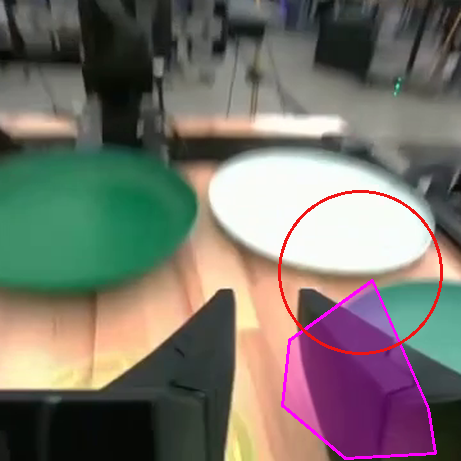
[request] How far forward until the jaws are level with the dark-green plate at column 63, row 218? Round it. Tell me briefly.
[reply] Around 32 centimeters forward.
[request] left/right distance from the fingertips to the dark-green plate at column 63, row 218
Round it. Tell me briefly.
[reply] Approximately 19 centimeters to the left.
